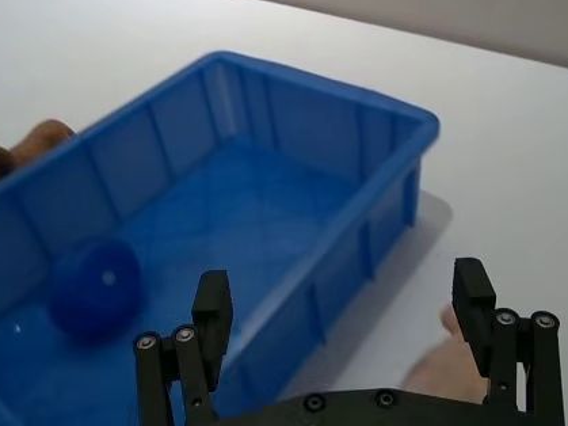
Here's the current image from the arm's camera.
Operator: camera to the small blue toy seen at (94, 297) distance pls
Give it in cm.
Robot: 27.9 cm
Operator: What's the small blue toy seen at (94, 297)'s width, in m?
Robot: 0.047 m
